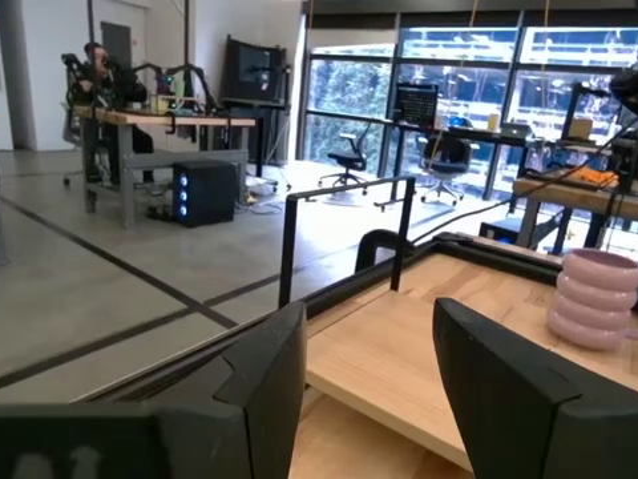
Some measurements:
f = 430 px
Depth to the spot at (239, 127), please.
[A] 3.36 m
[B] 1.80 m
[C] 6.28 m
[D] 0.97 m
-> [A]
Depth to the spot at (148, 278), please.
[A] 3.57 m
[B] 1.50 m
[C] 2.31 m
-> [C]
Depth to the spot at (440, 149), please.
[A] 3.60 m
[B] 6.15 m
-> [A]
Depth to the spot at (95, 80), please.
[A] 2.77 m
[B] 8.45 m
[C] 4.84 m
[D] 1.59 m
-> [A]
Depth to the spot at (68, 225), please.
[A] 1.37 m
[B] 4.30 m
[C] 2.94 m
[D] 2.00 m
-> [C]
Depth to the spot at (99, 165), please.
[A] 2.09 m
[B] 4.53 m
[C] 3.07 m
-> [C]
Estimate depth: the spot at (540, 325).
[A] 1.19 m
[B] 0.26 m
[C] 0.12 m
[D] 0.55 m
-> [D]
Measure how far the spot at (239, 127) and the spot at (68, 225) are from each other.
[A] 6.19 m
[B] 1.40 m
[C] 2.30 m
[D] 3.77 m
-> [B]
